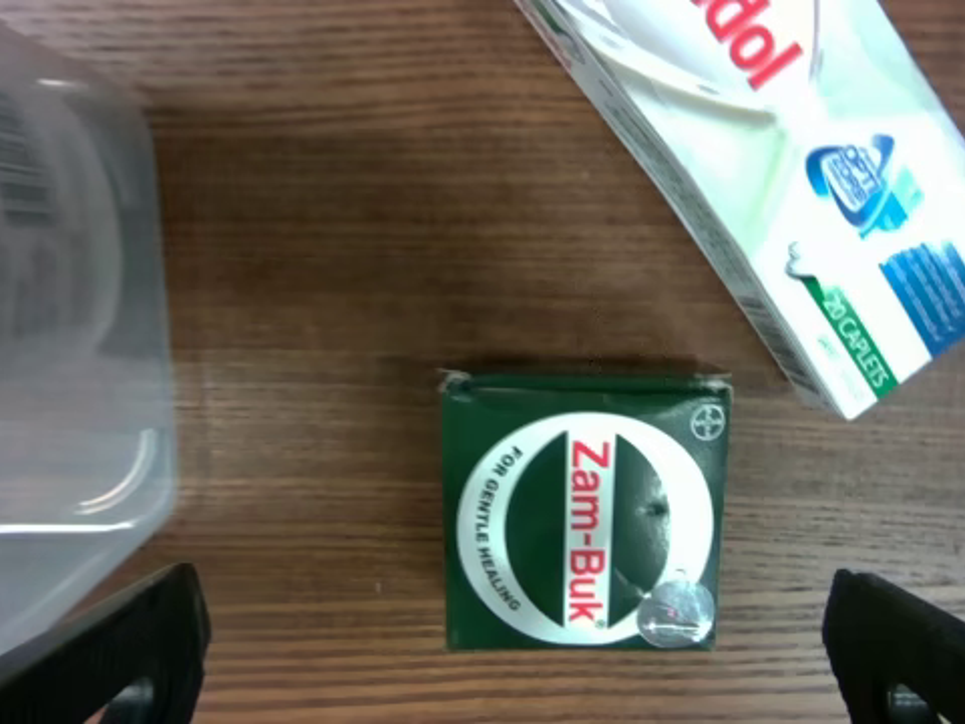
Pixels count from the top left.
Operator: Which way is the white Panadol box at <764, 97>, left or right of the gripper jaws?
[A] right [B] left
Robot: [A] right
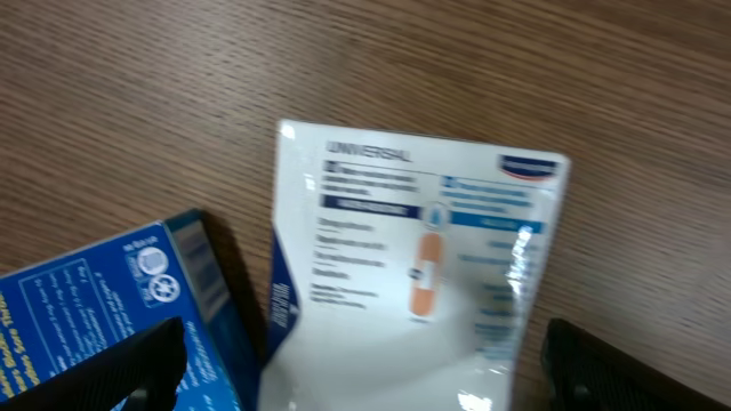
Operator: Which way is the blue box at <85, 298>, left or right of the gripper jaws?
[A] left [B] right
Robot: [A] left
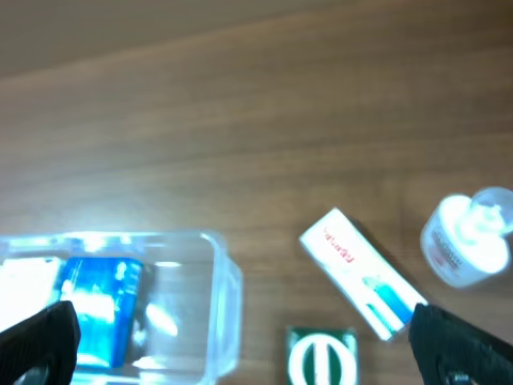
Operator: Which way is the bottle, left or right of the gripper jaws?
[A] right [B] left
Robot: [A] right
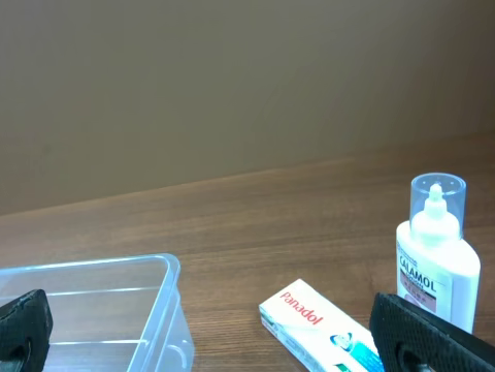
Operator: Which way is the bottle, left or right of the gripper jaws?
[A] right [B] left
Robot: [A] right
